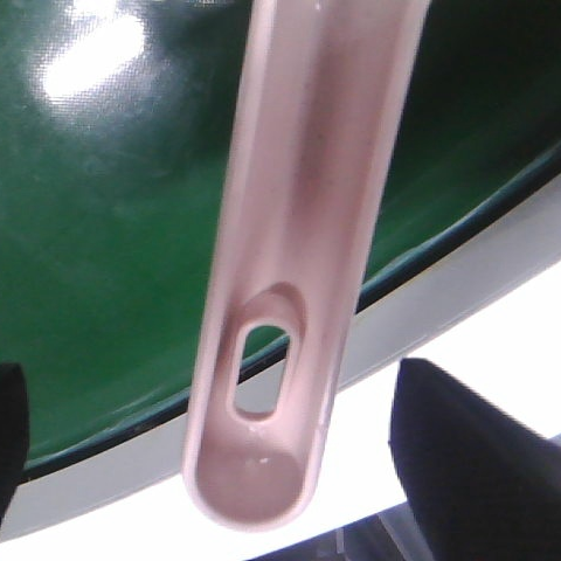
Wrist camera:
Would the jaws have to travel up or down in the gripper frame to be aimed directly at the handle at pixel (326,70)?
up
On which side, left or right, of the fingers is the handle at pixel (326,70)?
right
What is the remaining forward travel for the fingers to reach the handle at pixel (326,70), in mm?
7mm
